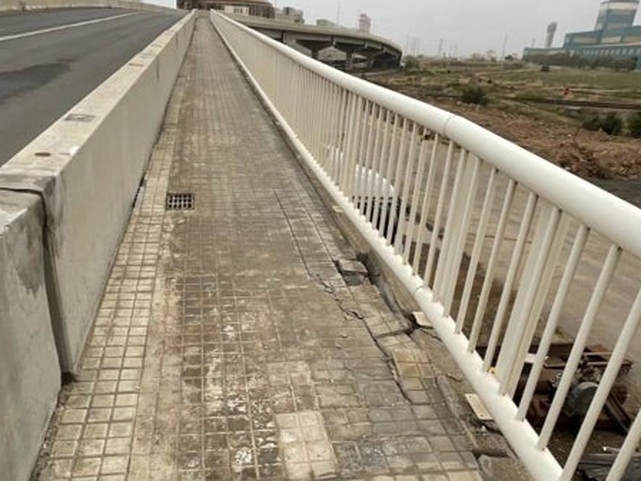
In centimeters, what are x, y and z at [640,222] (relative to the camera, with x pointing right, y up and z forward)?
(95, 5, 156)

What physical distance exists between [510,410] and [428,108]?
178 cm

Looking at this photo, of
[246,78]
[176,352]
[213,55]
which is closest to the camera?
[176,352]

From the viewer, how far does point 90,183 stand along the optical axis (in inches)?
134

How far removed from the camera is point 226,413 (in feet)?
9.00

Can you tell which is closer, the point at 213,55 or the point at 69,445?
the point at 69,445

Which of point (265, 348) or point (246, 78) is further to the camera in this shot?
point (246, 78)

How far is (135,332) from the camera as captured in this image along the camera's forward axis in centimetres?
334

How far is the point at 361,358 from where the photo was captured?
129 inches

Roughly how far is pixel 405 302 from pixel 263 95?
28.1ft

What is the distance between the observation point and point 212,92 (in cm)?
1295

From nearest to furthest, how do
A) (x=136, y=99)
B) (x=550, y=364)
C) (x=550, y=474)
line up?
(x=550, y=474) < (x=136, y=99) < (x=550, y=364)

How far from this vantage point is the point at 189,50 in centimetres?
2304

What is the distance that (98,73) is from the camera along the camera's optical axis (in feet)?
36.5

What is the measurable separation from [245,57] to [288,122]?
363 inches

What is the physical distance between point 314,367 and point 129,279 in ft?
5.44

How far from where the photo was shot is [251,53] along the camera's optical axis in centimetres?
1435

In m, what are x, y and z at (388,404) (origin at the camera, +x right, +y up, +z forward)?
(0.37, -0.89, 2.89)

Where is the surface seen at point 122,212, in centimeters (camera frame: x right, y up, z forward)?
(-172, 24, 470)

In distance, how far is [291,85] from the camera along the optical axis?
7.88 m

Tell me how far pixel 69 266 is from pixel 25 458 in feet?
3.27

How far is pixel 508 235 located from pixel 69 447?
16.0 meters

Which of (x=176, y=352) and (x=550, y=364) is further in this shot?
(x=550, y=364)
